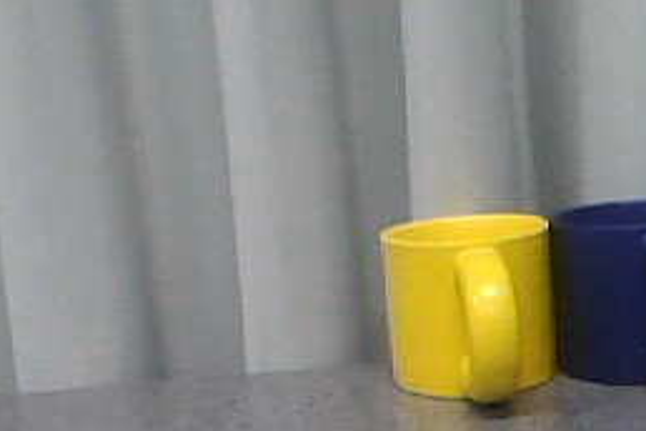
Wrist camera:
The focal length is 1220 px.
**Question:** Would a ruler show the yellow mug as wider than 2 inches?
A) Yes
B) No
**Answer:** A) Yes

